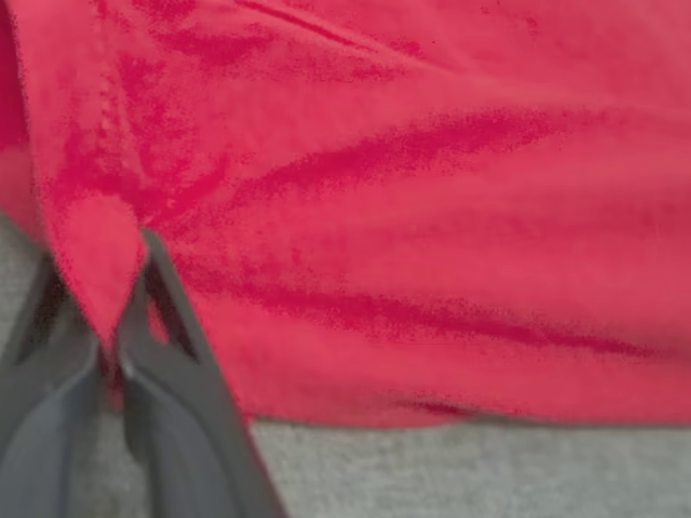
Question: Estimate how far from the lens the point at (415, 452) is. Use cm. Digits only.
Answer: 12.0

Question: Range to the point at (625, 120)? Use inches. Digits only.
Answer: 6.4

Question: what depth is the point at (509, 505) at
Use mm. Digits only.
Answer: 122

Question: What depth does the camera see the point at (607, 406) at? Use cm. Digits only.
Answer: 13.9

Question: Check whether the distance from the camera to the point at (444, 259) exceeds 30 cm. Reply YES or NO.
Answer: NO

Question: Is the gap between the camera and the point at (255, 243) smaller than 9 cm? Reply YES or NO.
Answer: NO

